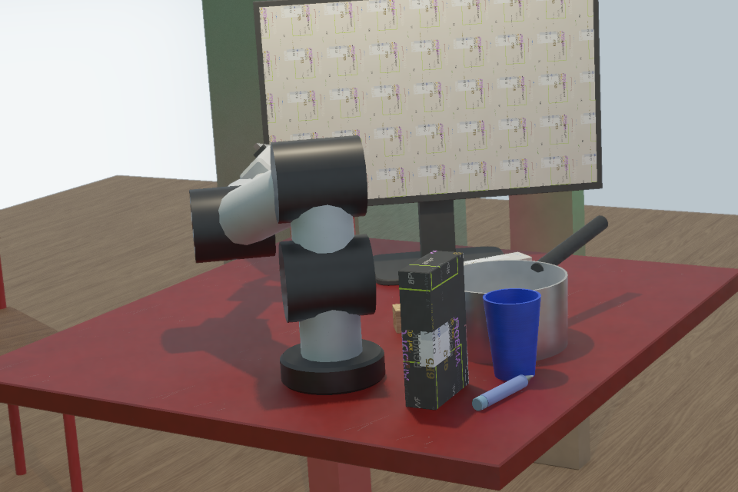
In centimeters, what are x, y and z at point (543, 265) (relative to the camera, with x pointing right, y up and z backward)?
(23.7, -2.7, -201.5)

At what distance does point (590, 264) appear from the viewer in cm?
236.2

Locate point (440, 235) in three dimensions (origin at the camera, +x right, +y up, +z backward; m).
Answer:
(0.116, 0.017, -2.384)

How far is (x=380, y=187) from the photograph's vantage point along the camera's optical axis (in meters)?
2.347

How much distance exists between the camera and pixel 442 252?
1.802m

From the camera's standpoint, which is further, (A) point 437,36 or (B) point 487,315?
(A) point 437,36

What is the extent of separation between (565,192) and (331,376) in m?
1.860

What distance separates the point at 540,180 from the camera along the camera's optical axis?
7.763ft

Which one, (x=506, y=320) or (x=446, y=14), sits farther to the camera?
(x=446, y=14)

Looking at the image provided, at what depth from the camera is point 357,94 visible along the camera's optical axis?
231.0cm

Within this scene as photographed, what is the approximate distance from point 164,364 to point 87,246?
181.27 inches

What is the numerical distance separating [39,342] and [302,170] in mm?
555

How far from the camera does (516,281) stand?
2.042m

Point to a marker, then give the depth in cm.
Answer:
[500, 392], 176.4 cm

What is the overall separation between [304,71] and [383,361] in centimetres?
60.9

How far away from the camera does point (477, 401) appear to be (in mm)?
1739

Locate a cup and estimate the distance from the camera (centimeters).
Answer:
(513, 330), 181.4 centimeters

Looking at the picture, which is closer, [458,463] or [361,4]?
[458,463]

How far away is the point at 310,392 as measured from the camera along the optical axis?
1.828 metres
